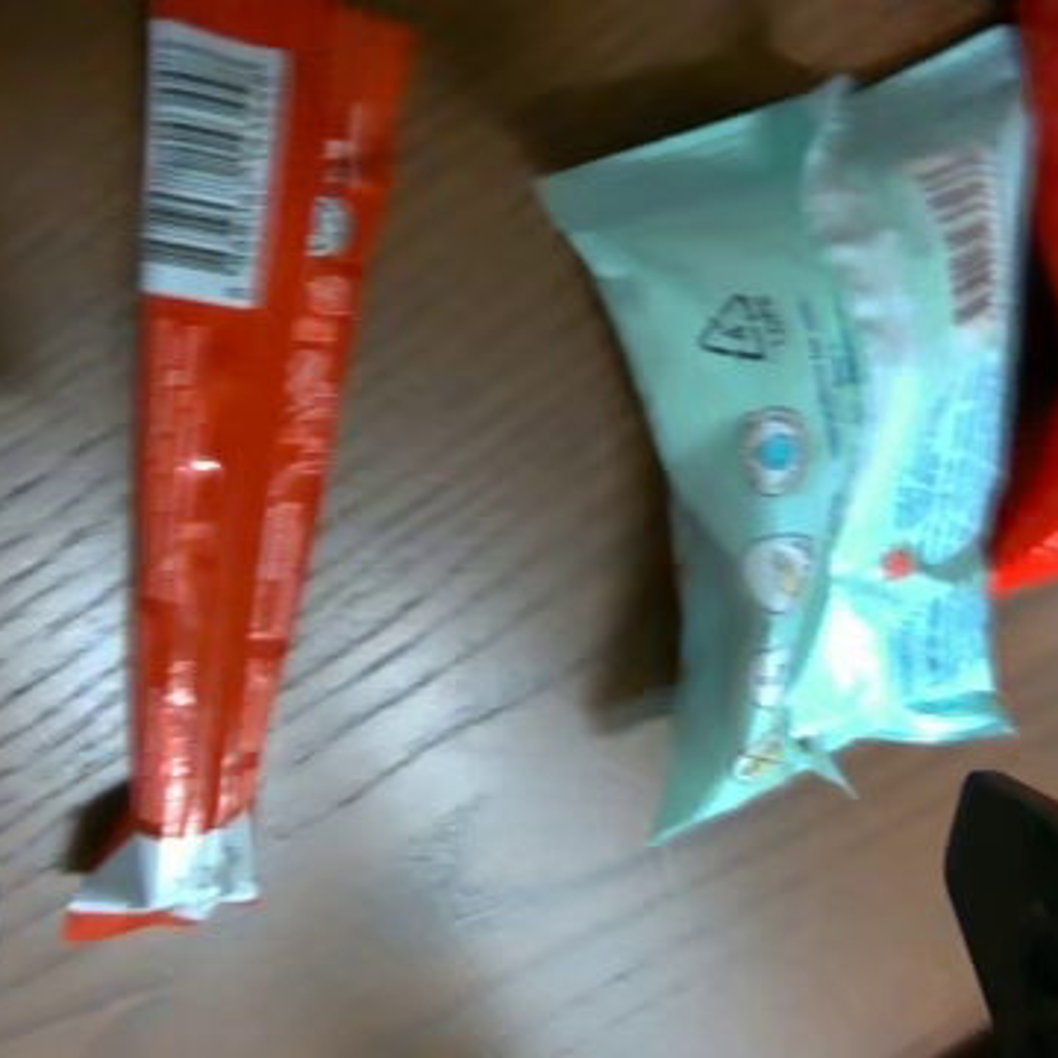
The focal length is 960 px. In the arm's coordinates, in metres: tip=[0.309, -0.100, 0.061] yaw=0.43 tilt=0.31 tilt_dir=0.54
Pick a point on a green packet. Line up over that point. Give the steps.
Green packet: pixel (797, 239)
Spot straight below the gripper: (316, 574)
Error right in the image ≈ 0.069 m
Error up in the image ≈ 0.054 m
Image right, in the arm's axes = (cos(yaw), sin(yaw)) = (cos(0.43), sin(0.43)) = (0.909, 0.417)
Image up, in the arm's axes = (-sin(yaw), cos(yaw)) = (-0.417, 0.909)
Move = error right · image right + error up · image up = 0.069 · (0.909, 0.417) + 0.054 · (-0.417, 0.909) = (0.040, 0.078) m
New position = tip + move = (0.309, -0.100) + (0.040, 0.078) = (0.349, -0.022) m
Length of the move = √(0.040² + 0.078²) = 0.088 m
Lined up before the move (within 0.02 m)? 0.088 ≥ 0.02, so no
